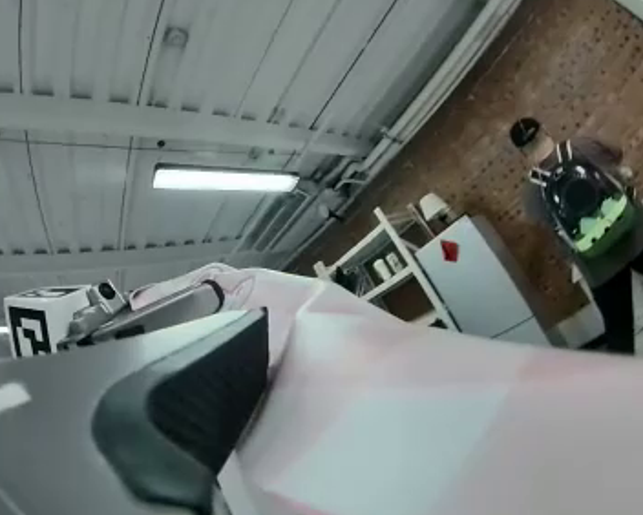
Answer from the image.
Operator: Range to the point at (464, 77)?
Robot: Approximately 2.041 m.
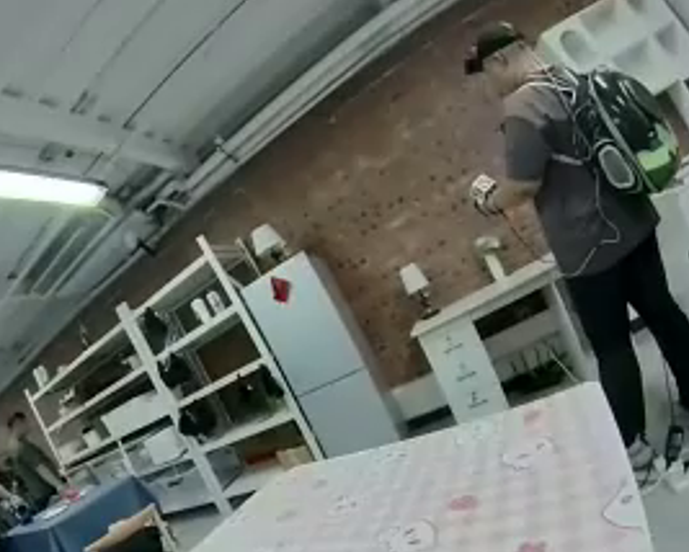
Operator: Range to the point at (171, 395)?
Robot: Approximately 2.692 m.
